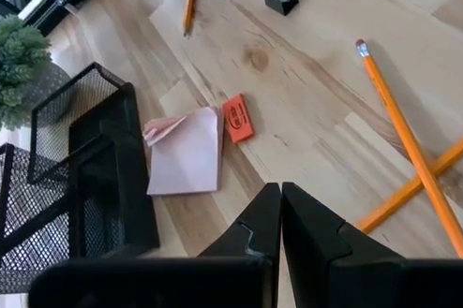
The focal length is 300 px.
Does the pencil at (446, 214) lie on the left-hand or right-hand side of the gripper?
right
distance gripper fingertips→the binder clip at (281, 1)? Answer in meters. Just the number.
0.242
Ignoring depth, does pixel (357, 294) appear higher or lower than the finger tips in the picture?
lower
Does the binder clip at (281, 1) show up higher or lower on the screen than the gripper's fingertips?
higher
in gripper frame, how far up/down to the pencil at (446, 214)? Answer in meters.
down 0.040
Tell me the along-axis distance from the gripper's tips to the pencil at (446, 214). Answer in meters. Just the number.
0.051
